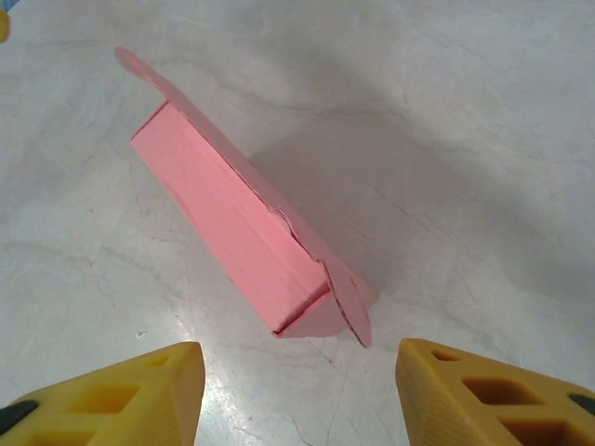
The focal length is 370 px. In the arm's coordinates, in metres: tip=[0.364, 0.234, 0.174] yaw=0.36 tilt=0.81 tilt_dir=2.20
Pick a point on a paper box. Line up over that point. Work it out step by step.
Paper box: pixel (237, 214)
Spot straight below the gripper: (363, 349)
Gap right in the picture ≈ -0.046 m
Gap up in the picture ≈ 0.064 m
Picture right, in the arm's axes = (cos(yaw), sin(yaw)) = (cos(0.36), sin(0.36)) = (0.936, 0.352)
Picture up, in the arm's axes = (-sin(yaw), cos(yaw)) = (-0.352, 0.936)
Move = gap right × picture right + gap up × picture up = -0.046 × (0.936, 0.352) + 0.064 × (-0.352, 0.936) = (-0.066, 0.044) m
New position = tip + move = (0.364, 0.234) + (-0.066, 0.044) = (0.298, 0.278) m
Distance to move = √((-0.066)² + 0.044²) = 0.079 m
Lined up before moving (within 0.02 m)? 0.079 ≥ 0.02, so no
